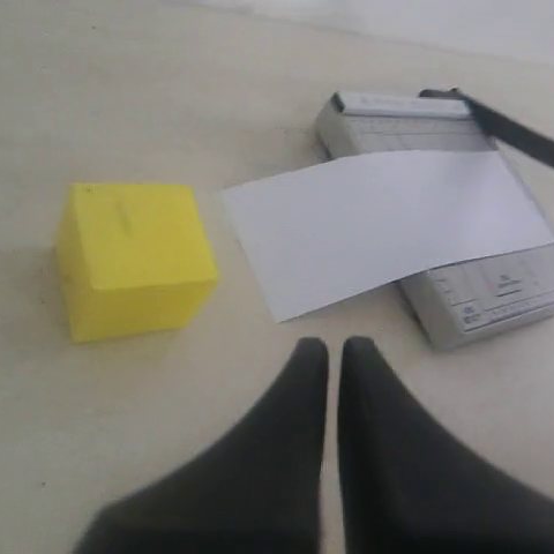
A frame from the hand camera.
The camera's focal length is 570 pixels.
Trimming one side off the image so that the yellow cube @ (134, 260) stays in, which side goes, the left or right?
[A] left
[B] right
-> B
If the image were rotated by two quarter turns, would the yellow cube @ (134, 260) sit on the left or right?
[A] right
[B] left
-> A
